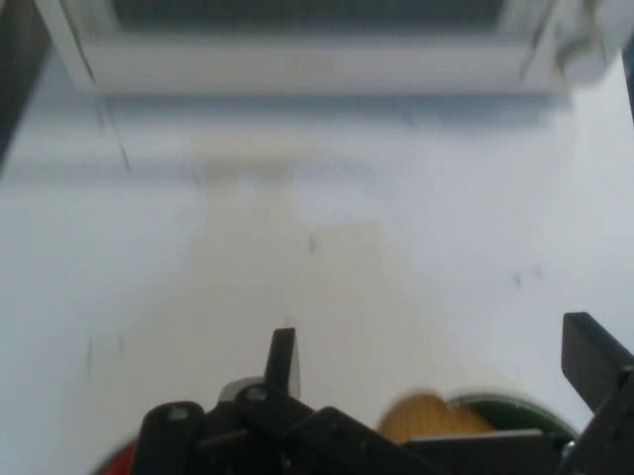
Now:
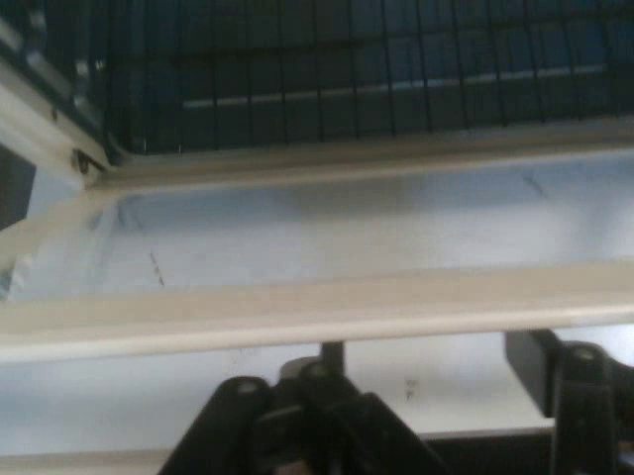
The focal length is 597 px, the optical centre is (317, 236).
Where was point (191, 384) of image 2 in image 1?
[132, 231]
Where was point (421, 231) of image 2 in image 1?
[323, 142]
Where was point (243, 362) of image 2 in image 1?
[176, 219]
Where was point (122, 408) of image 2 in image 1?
[72, 245]
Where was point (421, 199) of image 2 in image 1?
[325, 122]
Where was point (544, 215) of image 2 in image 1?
[413, 139]
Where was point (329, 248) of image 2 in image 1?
[253, 148]
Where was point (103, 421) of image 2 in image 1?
[54, 253]
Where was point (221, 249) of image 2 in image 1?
[168, 142]
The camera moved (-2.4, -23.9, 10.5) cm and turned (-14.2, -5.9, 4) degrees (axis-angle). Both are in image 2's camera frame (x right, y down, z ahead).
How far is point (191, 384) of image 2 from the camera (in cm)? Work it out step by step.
In image 1: (132, 231)
Lens distortion: small
Without the rotation = (132, 231) rotated by (14.2, 5.9, -4) degrees = (188, 93)
Parallax in y = 93 − 384 = -291 px
Pixels from centre = 93 − 236 = -143 px
Depth = (focal length × move down − pixels from centre × move ahead) / parallax = (597 × (-23.9) − (-143) × 10.5) / (-291) = (-14268.3 − (-1501.5)) / (-291) = -12766.8 / (-291) = 43.9 cm
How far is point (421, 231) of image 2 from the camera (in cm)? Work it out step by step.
In image 1: (323, 142)
Lens distortion: small
Without the rotation = (323, 142) rotated by (14.2, 5.9, -4) degrees = (375, -23)
Parallax in y = -23 − 231 = -254 px
Pixels from centre = -23 − 236 = -259 px
Depth = (focal length × move down − pixels from centre × move ahead) / parallax = (597 × (-23.9) − (-259) × 10.5) / (-254) = (-14268.3 − (-2719.5)) / (-254) = -11548.8 / (-254) = 45.5 cm
